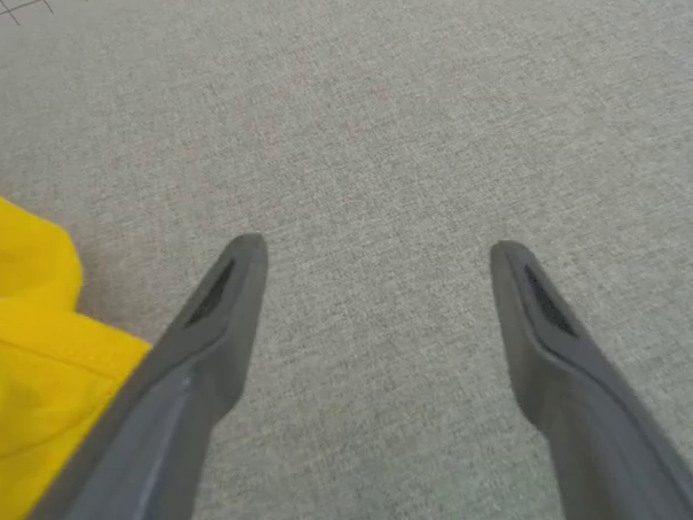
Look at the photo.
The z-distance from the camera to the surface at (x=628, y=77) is 0.190 m.
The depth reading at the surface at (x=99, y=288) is 0.175 m.
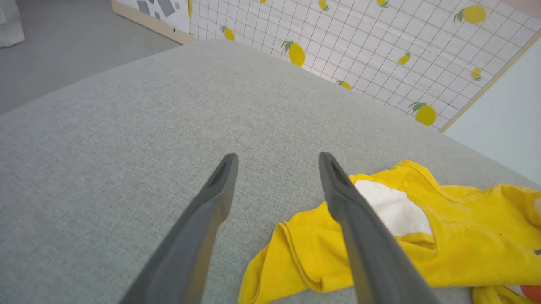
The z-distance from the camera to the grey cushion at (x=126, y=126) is 0.210 m.
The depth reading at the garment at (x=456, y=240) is 0.157 m.
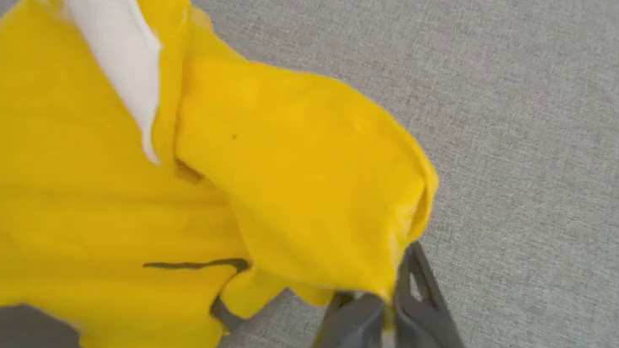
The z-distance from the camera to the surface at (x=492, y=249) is 0.145 m.
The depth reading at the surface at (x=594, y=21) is 0.190 m.
